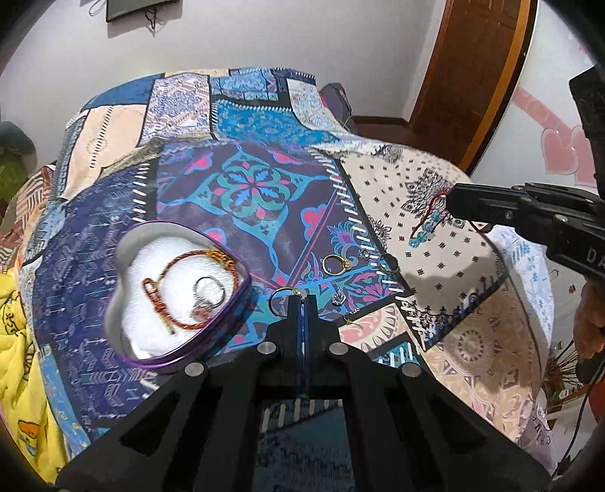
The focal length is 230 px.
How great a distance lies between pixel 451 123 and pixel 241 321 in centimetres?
205.4

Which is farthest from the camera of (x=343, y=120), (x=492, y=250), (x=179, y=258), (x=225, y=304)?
(x=343, y=120)

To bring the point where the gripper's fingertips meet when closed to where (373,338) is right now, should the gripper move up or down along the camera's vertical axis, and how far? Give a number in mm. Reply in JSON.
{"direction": "down", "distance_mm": 34}

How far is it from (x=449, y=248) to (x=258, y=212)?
189 mm

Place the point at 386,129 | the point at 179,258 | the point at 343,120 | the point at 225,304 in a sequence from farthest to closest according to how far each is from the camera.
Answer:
the point at 386,129 → the point at 343,120 → the point at 179,258 → the point at 225,304

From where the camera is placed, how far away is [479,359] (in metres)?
0.138

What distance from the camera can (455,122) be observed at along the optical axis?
1.377m

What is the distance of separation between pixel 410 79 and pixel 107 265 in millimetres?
2325

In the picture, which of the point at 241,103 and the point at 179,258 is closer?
the point at 179,258

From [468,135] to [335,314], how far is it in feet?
6.254

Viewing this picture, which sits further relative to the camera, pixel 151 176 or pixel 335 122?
pixel 335 122

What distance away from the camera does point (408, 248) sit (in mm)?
222

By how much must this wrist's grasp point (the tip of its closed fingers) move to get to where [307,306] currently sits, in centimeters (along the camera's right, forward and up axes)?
(0.2, -2.0, 0.4)

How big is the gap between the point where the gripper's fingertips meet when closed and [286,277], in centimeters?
5.3

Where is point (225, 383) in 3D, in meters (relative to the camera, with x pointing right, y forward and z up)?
(-0.024, 0.060, -0.043)

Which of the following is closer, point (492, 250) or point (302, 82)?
point (492, 250)

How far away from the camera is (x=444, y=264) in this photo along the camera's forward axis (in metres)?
0.196

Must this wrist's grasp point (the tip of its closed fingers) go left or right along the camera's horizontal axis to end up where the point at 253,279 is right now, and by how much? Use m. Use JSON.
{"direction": "left", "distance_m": 0.038}

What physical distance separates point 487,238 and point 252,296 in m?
0.233

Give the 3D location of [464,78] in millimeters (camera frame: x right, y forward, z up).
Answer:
(1247, 1114, 1282)

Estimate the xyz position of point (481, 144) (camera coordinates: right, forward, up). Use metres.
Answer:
(0.875, 0.813, 0.489)

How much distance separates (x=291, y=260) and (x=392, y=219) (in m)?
0.127

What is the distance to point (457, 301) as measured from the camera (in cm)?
16.8

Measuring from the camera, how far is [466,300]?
0.165 metres

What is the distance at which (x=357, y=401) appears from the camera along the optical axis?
0.054m

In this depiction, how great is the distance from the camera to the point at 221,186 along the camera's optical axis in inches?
7.96

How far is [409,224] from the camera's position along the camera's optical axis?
0.240 metres
